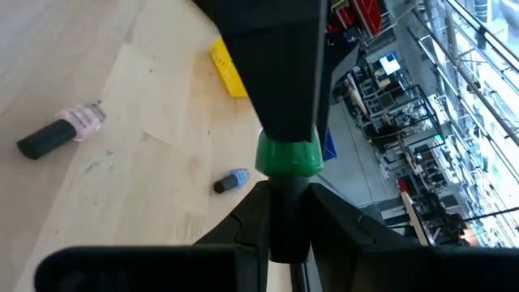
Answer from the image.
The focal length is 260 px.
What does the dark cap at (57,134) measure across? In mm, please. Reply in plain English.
The width of the dark cap at (57,134) is 15 millimetres.
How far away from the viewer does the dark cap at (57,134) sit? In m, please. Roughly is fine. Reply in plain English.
The dark cap at (57,134) has a depth from the camera of 0.18 metres.
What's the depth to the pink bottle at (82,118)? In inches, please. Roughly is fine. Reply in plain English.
Seen from the camera, the pink bottle at (82,118) lies at a depth of 8 inches.
